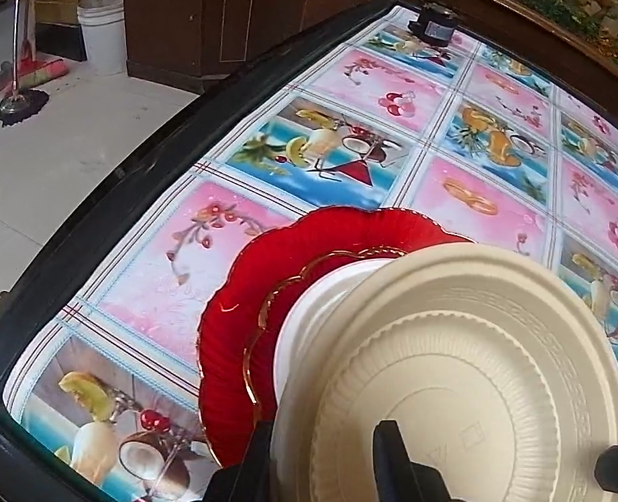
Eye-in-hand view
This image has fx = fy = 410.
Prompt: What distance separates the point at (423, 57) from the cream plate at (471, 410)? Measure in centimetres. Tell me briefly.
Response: The Euclidean distance from the point at (423, 57) to the cream plate at (471, 410) measures 51.2 cm.

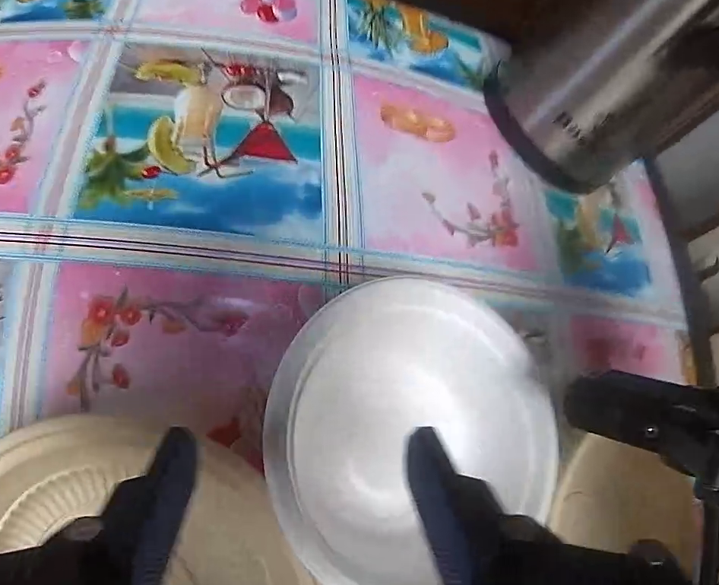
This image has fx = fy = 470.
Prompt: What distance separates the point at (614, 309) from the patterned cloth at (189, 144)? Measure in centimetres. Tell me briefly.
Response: The Euclidean distance from the point at (614, 309) to the patterned cloth at (189, 144) measures 30.5 cm.

